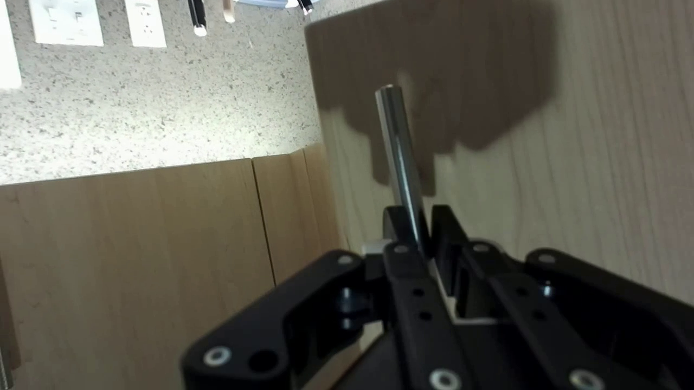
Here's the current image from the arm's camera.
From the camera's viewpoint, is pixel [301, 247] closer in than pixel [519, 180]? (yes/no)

no

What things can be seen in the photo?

A black gripper, a metal bar handle, light wood cabinet panels, a speckled surface, a switch plate, an outlet, and the ends of a few objects at the top edge.

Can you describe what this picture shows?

A black robot gripper is in front of a light wood cabinet door with a metal bar handle, with a speckled surface and wall plates beyond.

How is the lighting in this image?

Dim and uneven, with a bright patch on the speckled surface.

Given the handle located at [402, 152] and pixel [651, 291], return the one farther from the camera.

the handle located at [402, 152]

